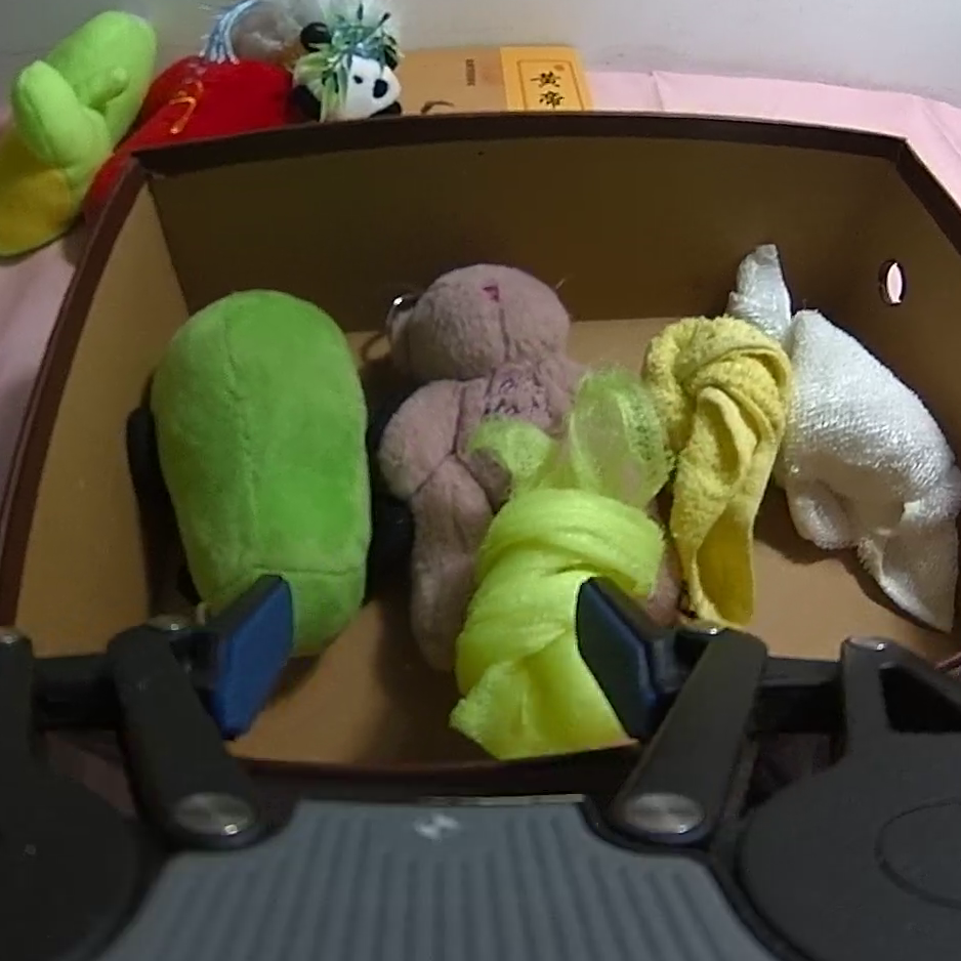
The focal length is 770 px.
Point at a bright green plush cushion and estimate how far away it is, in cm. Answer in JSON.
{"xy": [268, 477], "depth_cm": 22.9}
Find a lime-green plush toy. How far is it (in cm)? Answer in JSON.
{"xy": [48, 134], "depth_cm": 34.2}
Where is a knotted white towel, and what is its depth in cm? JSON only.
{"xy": [865, 458], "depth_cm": 24.6}
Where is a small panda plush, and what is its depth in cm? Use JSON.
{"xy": [352, 68], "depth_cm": 41.3}
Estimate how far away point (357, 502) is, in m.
0.25
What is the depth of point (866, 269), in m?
0.31
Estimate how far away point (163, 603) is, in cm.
26.3
